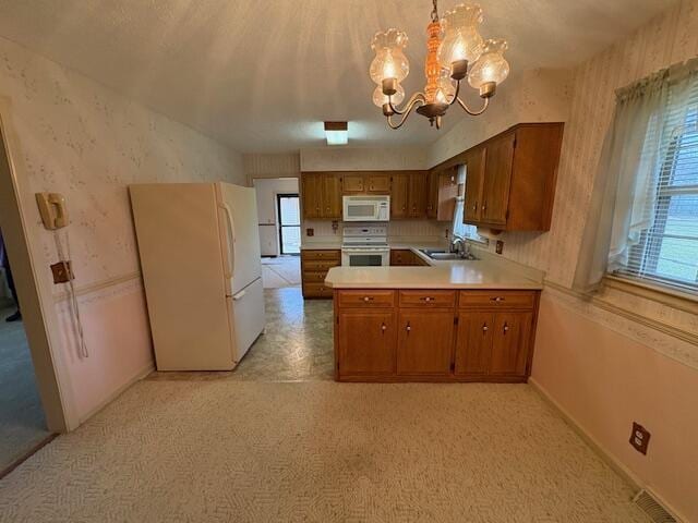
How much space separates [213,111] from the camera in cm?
282

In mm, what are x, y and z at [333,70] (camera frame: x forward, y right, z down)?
(1981, -111, -1348)

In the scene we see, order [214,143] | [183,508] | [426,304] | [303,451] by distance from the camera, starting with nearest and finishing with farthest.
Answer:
[183,508]
[303,451]
[426,304]
[214,143]

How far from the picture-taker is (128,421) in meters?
2.01

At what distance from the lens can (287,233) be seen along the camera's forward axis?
9.09m

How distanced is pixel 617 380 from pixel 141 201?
3.57 metres

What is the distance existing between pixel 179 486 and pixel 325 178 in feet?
13.3

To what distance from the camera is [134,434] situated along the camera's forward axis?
190cm

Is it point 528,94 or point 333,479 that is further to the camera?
point 528,94

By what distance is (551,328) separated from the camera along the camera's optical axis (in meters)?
2.14

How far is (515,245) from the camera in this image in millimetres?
2549

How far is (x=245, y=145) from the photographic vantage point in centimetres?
434

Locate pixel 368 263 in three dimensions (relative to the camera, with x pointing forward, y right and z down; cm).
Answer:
(448, 30, 3)

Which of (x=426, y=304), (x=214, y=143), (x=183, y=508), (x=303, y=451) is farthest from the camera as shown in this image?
(x=214, y=143)

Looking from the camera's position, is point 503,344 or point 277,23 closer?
point 277,23

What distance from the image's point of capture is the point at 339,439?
1.85 metres

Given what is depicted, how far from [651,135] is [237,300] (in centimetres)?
299

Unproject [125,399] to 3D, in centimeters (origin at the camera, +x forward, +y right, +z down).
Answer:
(225, -178, 110)

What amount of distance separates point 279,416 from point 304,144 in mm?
3629

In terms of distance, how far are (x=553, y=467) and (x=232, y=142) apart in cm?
486

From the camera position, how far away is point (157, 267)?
247cm

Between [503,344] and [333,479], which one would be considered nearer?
[333,479]

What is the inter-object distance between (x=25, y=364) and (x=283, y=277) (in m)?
3.93
